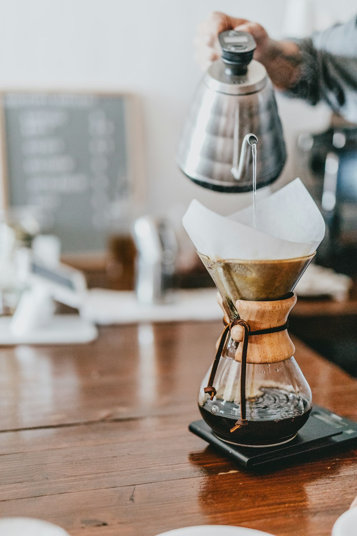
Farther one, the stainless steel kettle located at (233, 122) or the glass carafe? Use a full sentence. Comparing the stainless steel kettle located at (233, 122) with the glass carafe, the object at greater depth is the stainless steel kettle.
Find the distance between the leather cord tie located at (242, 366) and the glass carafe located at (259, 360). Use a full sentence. Measured in 3D, the distance from the leather cord tie located at (242, 366) to the glass carafe located at (259, 360) is 25 mm.
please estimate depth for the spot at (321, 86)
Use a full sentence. The spot at (321, 86) lies at roughly 1393 mm from the camera.
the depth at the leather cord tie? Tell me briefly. The leather cord tie sits 842 mm from the camera.
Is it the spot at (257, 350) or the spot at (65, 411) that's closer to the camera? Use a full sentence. In this photo, of the spot at (257, 350) and the spot at (65, 411), the one closer to the camera is the spot at (257, 350).
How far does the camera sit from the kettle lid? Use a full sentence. In camera coordinates, the kettle lid has a depth of 982 mm.
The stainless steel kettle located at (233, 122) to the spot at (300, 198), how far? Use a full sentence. Measured point to point, the stainless steel kettle located at (233, 122) and the spot at (300, 198) are 160 mm apart.
